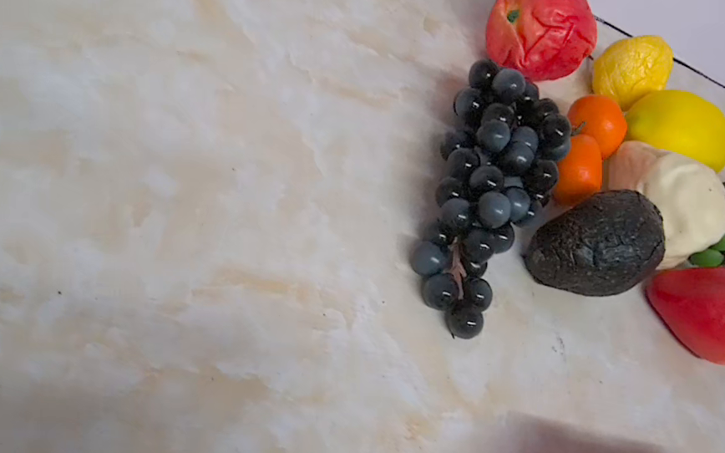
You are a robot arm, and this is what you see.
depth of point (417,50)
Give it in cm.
42 cm or so.

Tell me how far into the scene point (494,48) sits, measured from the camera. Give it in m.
Around 0.44 m.

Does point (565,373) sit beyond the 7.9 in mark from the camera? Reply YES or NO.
YES.

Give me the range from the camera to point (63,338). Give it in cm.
Depth: 21 cm.

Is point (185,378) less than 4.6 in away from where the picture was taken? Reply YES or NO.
NO.

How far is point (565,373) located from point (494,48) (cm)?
About 23 cm apart.

